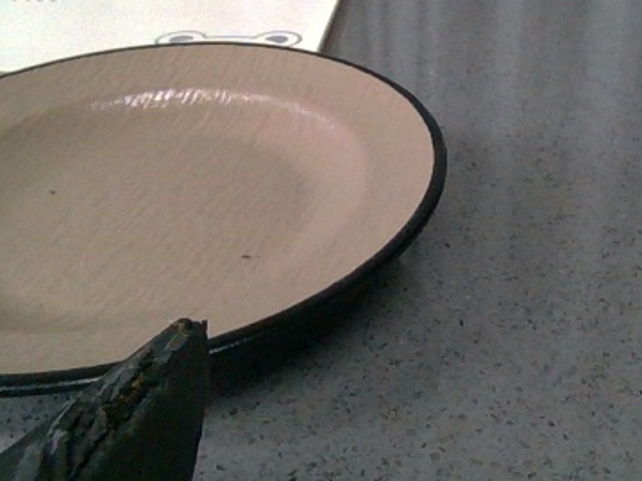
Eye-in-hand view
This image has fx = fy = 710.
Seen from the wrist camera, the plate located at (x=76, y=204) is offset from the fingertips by 6 inches to the left.
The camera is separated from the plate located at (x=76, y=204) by 11 inches.
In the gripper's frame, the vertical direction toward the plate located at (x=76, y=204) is down.
